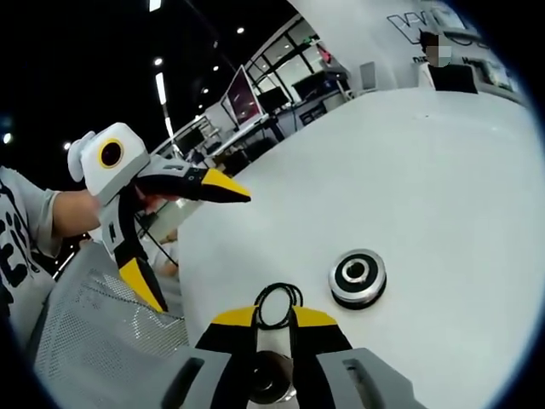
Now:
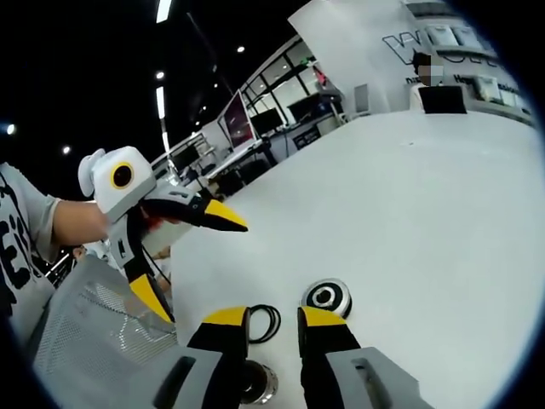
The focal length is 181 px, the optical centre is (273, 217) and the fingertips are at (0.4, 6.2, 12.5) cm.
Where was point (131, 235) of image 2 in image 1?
[123, 217]
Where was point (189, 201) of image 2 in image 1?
[184, 173]
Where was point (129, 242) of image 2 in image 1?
[121, 224]
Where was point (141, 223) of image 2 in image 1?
[137, 204]
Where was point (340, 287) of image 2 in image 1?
[374, 259]
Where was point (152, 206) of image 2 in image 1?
[146, 184]
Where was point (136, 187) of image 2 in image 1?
[127, 165]
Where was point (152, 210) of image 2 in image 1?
[146, 188]
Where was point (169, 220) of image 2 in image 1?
[166, 197]
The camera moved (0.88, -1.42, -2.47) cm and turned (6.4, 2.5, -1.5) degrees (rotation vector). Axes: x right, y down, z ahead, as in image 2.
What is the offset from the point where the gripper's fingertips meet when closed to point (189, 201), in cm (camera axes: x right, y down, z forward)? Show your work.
Match in image 1: (184, 173)
Lens distortion: too large to triangulate
Depth: about 18.1 cm
Right of the camera: about -9.2 cm
Down from the camera: about -1.8 cm
Offset = (right, down, depth) - fingertips = (-9.2, -1.8, 18.1) - (0.4, 6.2, 12.5) = (-9.6, -8.0, 5.6) cm
Between the fingers? no
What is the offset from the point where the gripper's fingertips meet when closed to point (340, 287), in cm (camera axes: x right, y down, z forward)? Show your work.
Match in image 1: (374, 259)
Lens distortion: too large to triangulate
Depth: about 13.4 cm
Right of the camera: about 5.5 cm
Down from the camera: about 5.8 cm
Offset = (right, down, depth) - fingertips = (5.5, 5.8, 13.4) - (0.4, 6.2, 12.5) = (5.1, -0.4, 0.9) cm
Between the fingers? no
